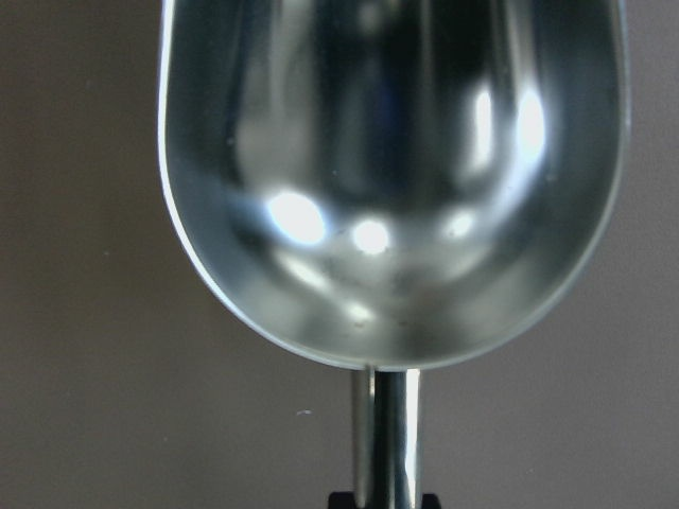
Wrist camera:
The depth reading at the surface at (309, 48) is 13 cm.
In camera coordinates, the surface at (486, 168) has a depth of 12 cm.
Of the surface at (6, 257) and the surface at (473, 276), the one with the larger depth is the surface at (6, 257).
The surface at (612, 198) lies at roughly 12 cm from the camera.
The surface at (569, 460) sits 20 cm from the camera.
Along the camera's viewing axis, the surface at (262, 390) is 20 cm out.
